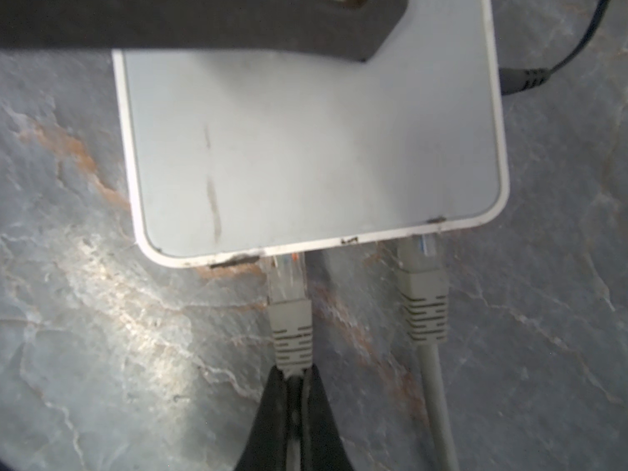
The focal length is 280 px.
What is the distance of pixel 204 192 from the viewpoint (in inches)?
2.84

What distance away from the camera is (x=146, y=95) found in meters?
0.07

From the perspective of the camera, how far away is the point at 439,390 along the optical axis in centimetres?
10.4

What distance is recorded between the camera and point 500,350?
0.11 meters

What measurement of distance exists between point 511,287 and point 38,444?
172mm

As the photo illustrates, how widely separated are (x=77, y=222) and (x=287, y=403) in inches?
3.36

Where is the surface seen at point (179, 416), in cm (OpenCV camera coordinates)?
(-4.6, 5.8, 9.5)

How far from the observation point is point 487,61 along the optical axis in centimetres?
8.3

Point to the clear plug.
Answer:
(287, 279)

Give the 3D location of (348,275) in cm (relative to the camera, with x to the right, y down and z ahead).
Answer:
(1.2, 1.3, 10.1)

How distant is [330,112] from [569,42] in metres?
0.10

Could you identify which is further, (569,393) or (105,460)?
(569,393)

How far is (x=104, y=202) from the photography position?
0.286 feet

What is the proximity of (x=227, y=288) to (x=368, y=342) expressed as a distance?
0.174 feet

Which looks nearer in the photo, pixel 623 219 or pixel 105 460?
pixel 105 460

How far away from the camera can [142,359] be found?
9.2 cm

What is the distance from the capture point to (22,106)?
0.08 meters
